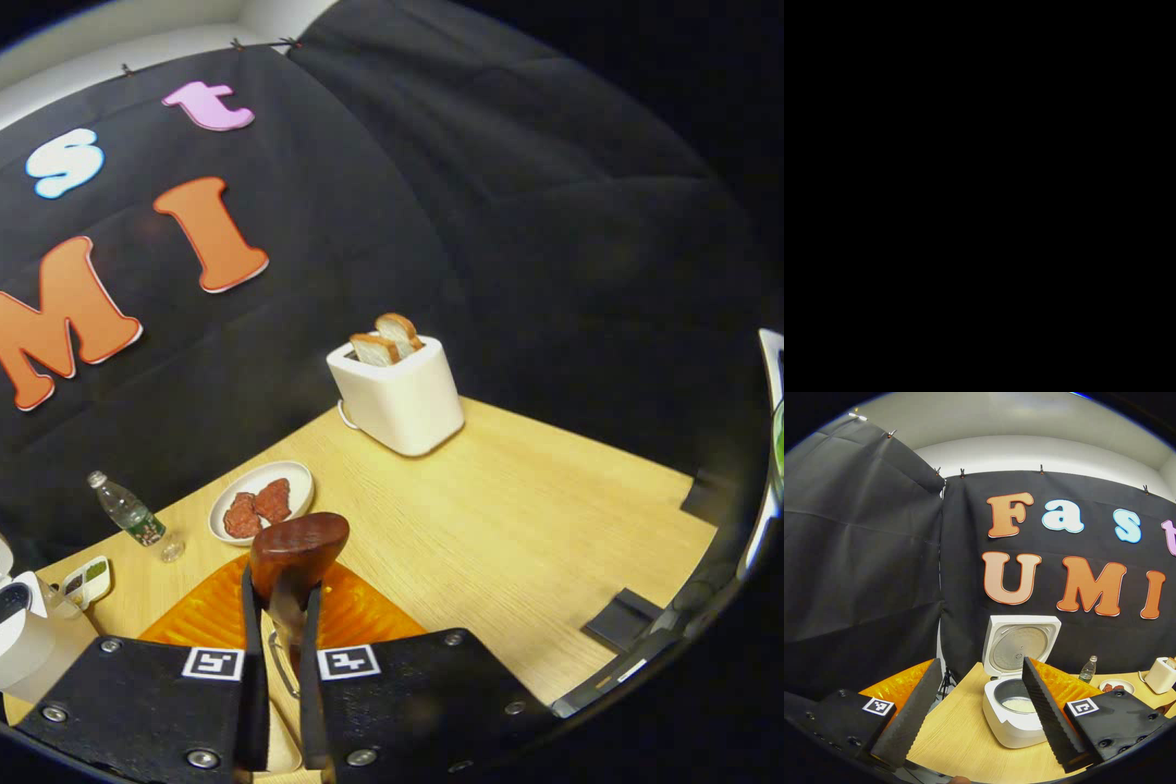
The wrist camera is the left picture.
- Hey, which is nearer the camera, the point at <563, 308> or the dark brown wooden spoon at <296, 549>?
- The dark brown wooden spoon at <296, 549>
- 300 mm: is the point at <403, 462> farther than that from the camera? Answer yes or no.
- Yes
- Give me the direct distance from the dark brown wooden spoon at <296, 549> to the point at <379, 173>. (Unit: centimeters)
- 96 cm
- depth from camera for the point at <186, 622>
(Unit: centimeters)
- 7 cm
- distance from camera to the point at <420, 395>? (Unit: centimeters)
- 45 cm
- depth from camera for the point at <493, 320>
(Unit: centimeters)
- 87 cm
